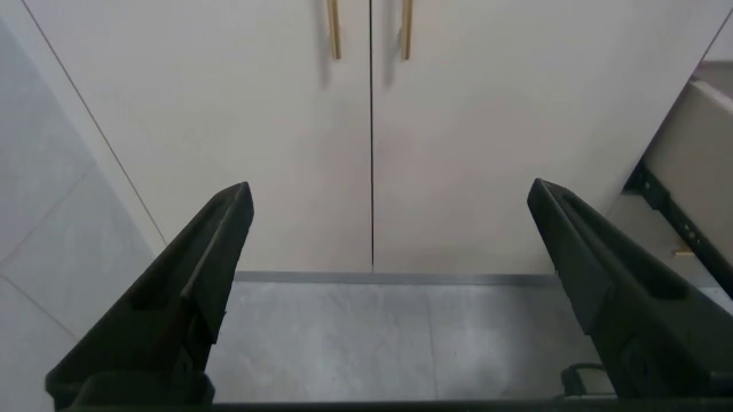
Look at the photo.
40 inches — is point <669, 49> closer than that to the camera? Yes.
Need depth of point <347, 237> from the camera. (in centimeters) Approx. 71.6 centimeters.
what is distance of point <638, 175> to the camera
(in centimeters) Approx. 59.1 centimeters.
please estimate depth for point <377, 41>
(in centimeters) Approx. 45.8 centimeters.
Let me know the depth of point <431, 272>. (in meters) Approx. 0.792 meters.
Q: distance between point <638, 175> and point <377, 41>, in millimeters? Approx. 470 millimeters.
